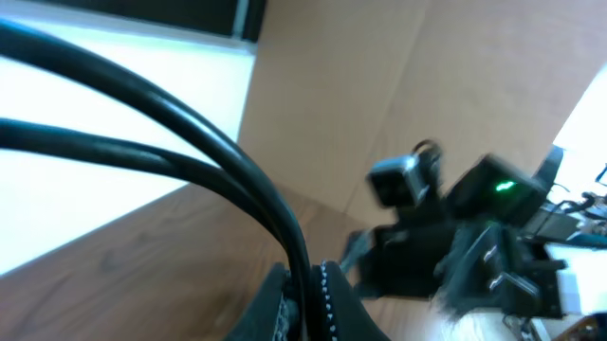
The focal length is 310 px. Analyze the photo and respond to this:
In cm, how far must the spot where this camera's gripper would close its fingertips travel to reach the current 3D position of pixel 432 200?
21.4

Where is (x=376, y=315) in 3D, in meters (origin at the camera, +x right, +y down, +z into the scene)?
(0.142, 0.293, 0.618)

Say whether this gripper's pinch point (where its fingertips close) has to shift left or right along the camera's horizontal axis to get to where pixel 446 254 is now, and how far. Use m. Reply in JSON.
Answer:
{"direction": "right", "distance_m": 0.119}

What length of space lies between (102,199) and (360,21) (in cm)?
71.2

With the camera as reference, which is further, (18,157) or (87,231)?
(87,231)

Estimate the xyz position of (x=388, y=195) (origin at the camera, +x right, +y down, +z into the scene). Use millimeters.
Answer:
(76, 23, 283)

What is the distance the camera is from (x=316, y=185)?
3.164 ft

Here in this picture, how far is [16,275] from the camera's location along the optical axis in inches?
18.12

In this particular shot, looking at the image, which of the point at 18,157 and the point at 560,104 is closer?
the point at 18,157

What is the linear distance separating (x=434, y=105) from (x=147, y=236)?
2.417ft

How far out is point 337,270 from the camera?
0.09 meters

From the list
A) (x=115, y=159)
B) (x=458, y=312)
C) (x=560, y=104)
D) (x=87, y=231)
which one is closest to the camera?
(x=115, y=159)

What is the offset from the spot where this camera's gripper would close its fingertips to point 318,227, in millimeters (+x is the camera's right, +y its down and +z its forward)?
(35, 122, 753)

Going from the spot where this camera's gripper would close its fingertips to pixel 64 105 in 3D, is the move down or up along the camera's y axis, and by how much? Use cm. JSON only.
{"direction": "up", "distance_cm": 12.9}

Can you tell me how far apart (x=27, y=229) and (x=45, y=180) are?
0.08 m

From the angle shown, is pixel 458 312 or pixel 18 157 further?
pixel 18 157

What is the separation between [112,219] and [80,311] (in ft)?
0.72

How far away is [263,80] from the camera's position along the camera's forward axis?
0.92 meters

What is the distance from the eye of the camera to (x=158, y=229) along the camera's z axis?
645 mm

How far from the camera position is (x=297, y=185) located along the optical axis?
3.235 ft

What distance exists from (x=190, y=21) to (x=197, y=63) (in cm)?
8.8

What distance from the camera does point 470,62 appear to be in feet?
2.41

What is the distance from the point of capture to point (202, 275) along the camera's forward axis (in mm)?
571

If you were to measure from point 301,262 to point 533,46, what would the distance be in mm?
859

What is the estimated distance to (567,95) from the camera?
0.70 meters

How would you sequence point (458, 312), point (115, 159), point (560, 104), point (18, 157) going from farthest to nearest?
1. point (560, 104)
2. point (18, 157)
3. point (458, 312)
4. point (115, 159)

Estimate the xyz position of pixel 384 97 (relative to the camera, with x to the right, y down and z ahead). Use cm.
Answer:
(21.0, -19.7, 82.0)
